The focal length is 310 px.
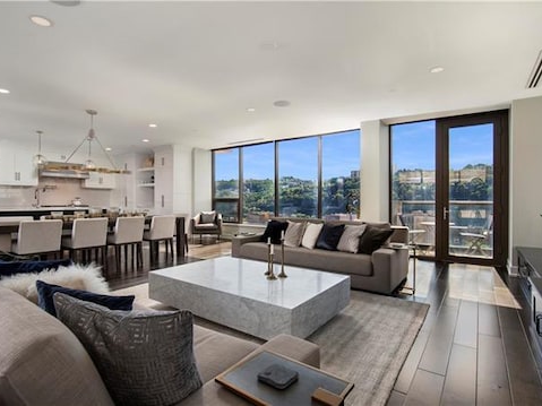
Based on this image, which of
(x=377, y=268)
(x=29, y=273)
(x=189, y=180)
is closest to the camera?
(x=29, y=273)

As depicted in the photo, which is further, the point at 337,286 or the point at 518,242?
the point at 518,242

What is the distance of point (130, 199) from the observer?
9411 millimetres

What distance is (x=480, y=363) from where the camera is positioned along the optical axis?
2.18 m

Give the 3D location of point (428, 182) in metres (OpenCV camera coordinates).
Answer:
(2.88, -0.37, 5.74)

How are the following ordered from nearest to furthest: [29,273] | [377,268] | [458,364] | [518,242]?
[29,273] < [458,364] < [377,268] < [518,242]

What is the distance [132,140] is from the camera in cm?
744

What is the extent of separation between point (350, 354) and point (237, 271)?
1429 millimetres

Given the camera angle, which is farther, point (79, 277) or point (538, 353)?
point (538, 353)

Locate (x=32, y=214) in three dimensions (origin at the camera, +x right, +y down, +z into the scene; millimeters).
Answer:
(-5453, 256, 7194)

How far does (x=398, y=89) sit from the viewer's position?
4.07 meters

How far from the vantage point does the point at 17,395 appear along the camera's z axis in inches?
26.8

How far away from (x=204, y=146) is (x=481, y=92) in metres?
6.28

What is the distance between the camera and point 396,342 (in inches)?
97.3

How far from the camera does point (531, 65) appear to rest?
10.9 feet

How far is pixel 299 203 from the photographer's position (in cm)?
756

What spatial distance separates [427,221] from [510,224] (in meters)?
1.29

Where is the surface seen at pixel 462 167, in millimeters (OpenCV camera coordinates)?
(3312, -610, 5429)

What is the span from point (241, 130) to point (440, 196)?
400 centimetres

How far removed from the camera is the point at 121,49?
9.73ft

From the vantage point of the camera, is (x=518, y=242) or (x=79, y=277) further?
(x=518, y=242)

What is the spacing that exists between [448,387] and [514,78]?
11.9 ft

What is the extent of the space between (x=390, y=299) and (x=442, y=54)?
2582 mm
